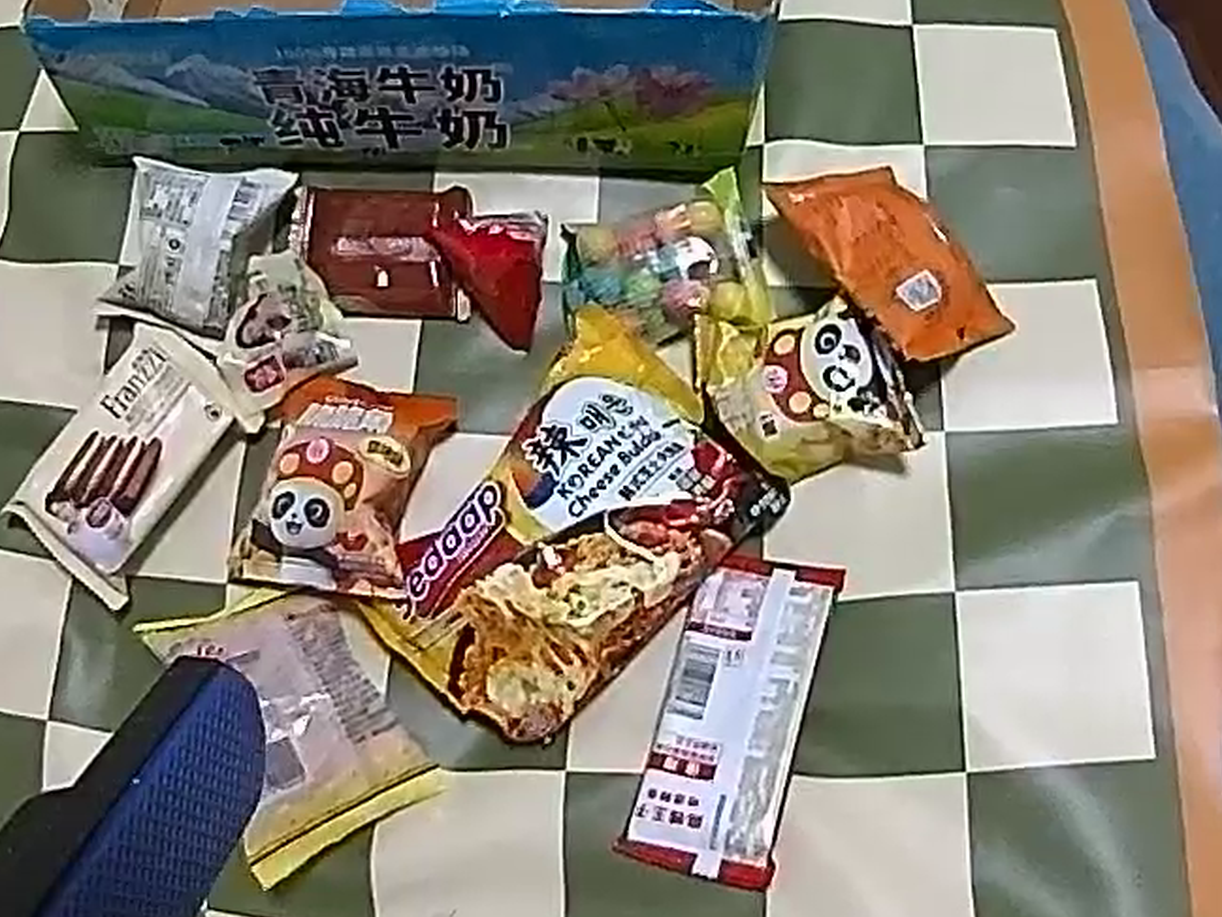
Q: Suppose something hits the red-and-silver packet at pixel <707, 810> on the side opposite the small red snack packet at pixel <371, 249>. Does the red-and-silver packet at pixel <707, 810> move left or right in the image?
[A] left [B] right
A: A
Q: Which direction, left or right from the camera's perspective, does the small red snack packet at pixel <371, 249> travel if someone pushes it directly away from the red-and-silver packet at pixel <707, 810>?
[A] left [B] right
A: A
